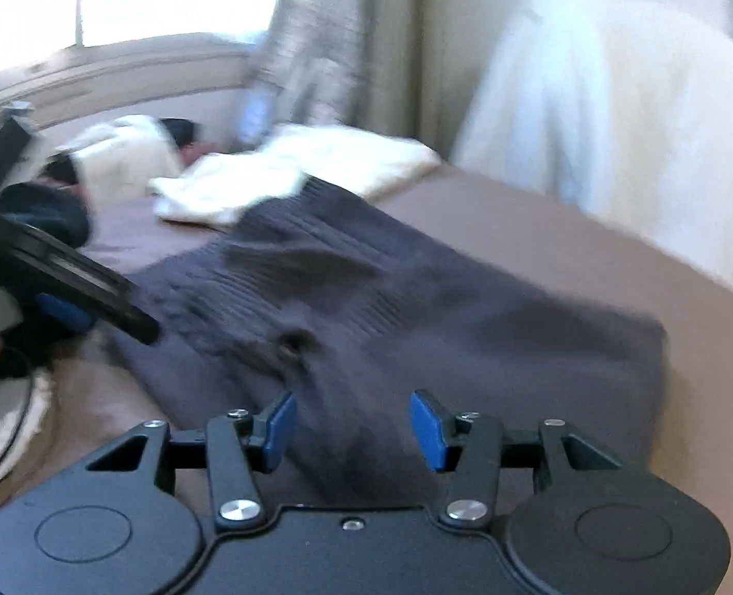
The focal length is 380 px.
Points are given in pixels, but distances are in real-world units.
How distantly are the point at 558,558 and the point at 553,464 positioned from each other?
0.031m

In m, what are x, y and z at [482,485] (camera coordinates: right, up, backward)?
(0.021, -0.034, -0.061)

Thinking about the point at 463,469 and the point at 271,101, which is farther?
the point at 271,101

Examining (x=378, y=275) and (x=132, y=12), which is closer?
(x=378, y=275)

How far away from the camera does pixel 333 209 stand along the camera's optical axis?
17.94 inches

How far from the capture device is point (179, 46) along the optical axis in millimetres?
776

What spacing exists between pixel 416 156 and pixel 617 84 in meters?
0.516

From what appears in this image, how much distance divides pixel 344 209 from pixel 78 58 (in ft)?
2.836

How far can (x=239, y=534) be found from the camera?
48mm

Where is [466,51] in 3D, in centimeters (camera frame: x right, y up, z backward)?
(35.4, 84.8, -108.6)

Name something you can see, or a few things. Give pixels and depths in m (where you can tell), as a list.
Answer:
- white folded garment (294, 177)
- white hanging garment (609, 105): 0.640 m

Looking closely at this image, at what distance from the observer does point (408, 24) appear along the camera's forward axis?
3.286ft

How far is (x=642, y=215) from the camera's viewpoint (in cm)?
67.7

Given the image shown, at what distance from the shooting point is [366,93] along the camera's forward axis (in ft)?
3.603

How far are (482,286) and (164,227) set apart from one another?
39.6 centimetres

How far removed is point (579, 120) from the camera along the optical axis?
72.1 cm

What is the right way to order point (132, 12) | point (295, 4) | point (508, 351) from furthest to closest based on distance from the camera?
1. point (295, 4)
2. point (132, 12)
3. point (508, 351)

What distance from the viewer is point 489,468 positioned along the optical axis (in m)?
0.067
